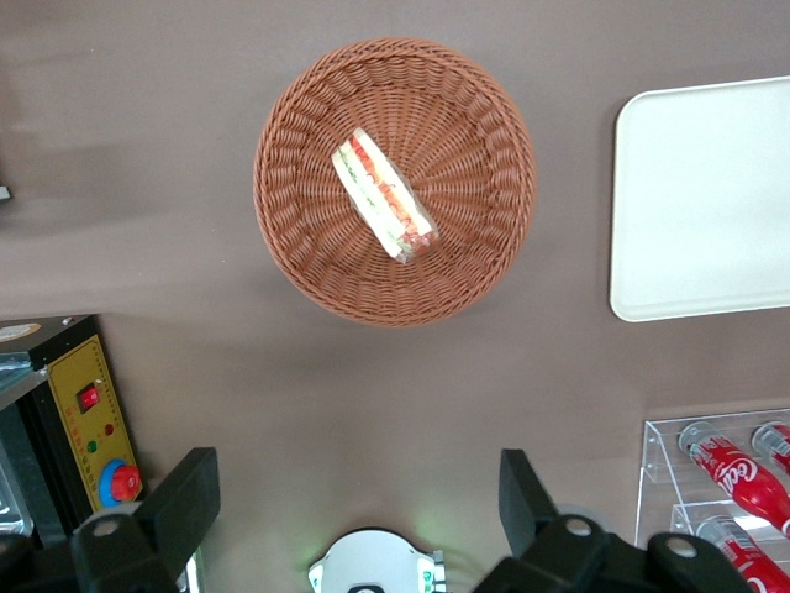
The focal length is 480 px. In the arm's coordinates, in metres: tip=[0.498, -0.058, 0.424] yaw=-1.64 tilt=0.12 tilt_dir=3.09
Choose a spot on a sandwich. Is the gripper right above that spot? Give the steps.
Sandwich: pixel (384, 198)
Spot straight below the gripper: (385, 249)
Gap right in the image ≈ 0.003 m
Gap up in the image ≈ 0.063 m
Image right, in the arm's axes = (cos(yaw), sin(yaw)) = (cos(-1.64), sin(-1.64)) = (-0.069, -0.998)
Image up, in the arm's axes = (-sin(yaw), cos(yaw)) = (0.998, -0.069)
Move = gap right · image right + gap up · image up = 0.003 · (-0.069, -0.998) + 0.063 · (0.998, -0.069) = (0.063, -0.007) m
Target = tip + move = (0.498, -0.058) + (0.063, -0.007) = (0.561, -0.065) m
Distance to move = √(0.063² + (-0.007)²) = 0.063 m
Lined up (within 0.02 m)? 0.063 ≥ 0.02, so no
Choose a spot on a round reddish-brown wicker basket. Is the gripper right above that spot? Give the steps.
Round reddish-brown wicker basket: pixel (296, 247)
Spot straight below the gripper: (385, 249)
Gap right in the image ≈ -0.098 m
Gap up in the image ≈ 0.005 m
Image right, in the arm's axes = (cos(yaw), sin(yaw)) = (cos(-1.64), sin(-1.64)) = (-0.069, -0.998)
Image up, in the arm's axes = (-sin(yaw), cos(yaw)) = (0.998, -0.069)
Move = gap right · image right + gap up · image up = -0.098 · (-0.069, -0.998) + 0.005 · (0.998, -0.069) = (0.012, 0.097) m
Target = tip + move = (0.498, -0.058) + (0.012, 0.097) = (0.510, 0.039) m
Distance to move = √(0.012² + 0.097²) = 0.098 m
Lined up (within 0.02 m)? 0.098 ≥ 0.02, so no
